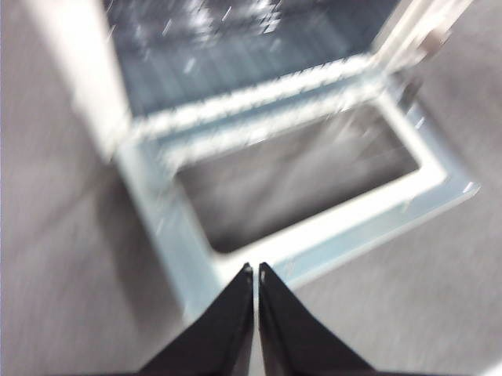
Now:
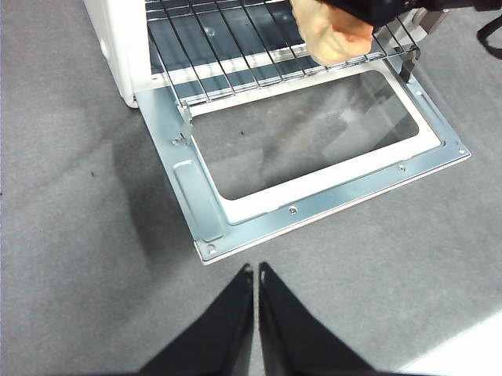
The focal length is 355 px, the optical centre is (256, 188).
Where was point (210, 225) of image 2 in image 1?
[200, 295]
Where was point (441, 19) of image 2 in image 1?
[444, 40]
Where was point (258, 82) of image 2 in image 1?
[246, 120]
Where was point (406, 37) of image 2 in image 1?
[406, 61]
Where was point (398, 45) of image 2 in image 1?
[396, 70]
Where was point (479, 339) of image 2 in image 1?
out of view
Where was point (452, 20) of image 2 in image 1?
[453, 32]
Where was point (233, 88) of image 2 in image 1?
[219, 129]
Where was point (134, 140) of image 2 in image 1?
[117, 191]
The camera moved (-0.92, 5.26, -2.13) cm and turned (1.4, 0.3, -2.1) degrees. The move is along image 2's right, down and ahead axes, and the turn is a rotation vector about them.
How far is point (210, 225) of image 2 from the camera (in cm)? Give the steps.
In image 1: (200, 295)
Lens distortion: small
With the camera's turn undone = (200, 295) rotated by (-1.4, -0.3, 2.1) degrees = (194, 302)
Shift in y = 302 - 225 = 77 px
Pixels from centre = 302 - 188 = 114 px
Depth = (focal length * move down - pixels from centre * move ahead) / shift = (355 * 5.26 - 114 * (-2.13)) / 77 = (1867.3 - (-242.82)) / 77 = 2110.12 / 77 = 27.4 cm
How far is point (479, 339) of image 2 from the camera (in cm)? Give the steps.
In image 1: out of view, so can't triangulate
Depth: about 33.0 cm
